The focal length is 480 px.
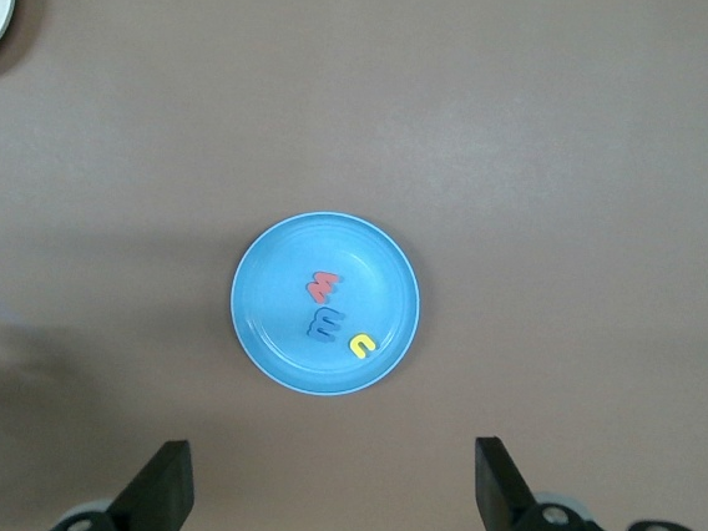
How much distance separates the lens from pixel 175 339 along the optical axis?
54.4cm

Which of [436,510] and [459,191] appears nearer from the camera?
[459,191]

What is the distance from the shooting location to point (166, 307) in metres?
0.539

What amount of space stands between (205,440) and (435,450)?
0.878 ft

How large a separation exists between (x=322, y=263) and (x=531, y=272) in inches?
8.96

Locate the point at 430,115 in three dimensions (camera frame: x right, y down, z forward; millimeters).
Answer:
(80, -157, 502)

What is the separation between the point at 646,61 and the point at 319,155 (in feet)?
1.150

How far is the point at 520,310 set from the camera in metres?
0.526

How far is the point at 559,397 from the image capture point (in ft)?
1.767

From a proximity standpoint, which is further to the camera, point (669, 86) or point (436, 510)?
point (436, 510)

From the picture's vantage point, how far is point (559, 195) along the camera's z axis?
0.508 metres

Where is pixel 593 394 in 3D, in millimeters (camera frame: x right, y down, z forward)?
(273, 147, 537)

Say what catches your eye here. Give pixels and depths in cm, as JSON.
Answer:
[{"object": "blue plate", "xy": [258, 330], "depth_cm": 52.7}]

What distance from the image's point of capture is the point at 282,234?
510 mm

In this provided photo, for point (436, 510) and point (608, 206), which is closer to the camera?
point (608, 206)

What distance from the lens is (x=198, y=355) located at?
0.546 metres

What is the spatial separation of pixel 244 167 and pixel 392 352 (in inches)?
9.93

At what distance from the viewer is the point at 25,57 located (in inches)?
20.01
